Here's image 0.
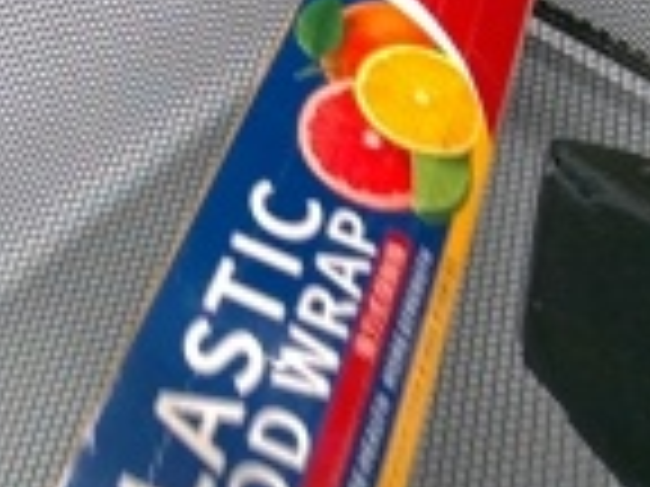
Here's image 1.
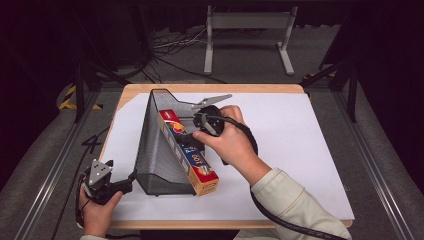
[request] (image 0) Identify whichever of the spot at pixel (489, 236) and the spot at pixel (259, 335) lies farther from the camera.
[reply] the spot at pixel (489, 236)
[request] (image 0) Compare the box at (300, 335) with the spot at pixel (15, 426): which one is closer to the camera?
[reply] the box at (300, 335)
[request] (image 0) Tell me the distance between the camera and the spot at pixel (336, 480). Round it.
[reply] about 17 centimetres
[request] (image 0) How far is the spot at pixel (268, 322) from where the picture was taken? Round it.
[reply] about 18 centimetres
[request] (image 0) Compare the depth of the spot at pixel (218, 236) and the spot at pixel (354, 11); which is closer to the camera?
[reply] the spot at pixel (218, 236)
